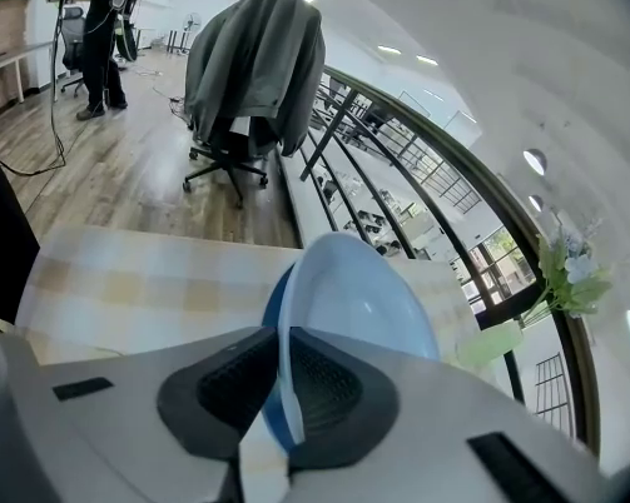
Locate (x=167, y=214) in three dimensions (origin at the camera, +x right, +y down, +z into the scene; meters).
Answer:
(-0.854, -0.206, 0.887)

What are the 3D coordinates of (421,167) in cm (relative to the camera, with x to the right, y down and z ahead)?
(270.5, -203.4, 423.2)

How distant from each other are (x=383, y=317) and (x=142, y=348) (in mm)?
245

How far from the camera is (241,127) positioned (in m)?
0.798

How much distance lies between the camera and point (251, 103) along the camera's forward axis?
597mm

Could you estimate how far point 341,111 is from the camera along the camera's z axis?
1.143m

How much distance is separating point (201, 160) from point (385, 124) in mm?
3514

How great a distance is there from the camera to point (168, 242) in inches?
6.06

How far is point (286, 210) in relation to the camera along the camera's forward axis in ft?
4.668

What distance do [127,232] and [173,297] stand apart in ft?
0.281

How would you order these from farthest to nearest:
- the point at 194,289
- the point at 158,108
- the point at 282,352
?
the point at 158,108 > the point at 194,289 > the point at 282,352

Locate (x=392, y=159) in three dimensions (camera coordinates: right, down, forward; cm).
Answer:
(38.5, -43.4, 83.6)

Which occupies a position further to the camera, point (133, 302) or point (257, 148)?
point (257, 148)

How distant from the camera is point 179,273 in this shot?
0.147m

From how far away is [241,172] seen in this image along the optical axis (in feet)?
4.575

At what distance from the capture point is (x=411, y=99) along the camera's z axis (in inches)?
154.16

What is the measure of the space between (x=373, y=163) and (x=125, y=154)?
368.7 cm

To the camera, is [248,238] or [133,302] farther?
[248,238]

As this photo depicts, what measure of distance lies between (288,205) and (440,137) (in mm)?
1116

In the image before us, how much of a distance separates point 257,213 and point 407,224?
3853 mm

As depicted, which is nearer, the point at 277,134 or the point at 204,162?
the point at 277,134

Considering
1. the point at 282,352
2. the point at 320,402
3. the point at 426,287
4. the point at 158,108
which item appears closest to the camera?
the point at 320,402

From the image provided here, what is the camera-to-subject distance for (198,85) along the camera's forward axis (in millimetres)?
532
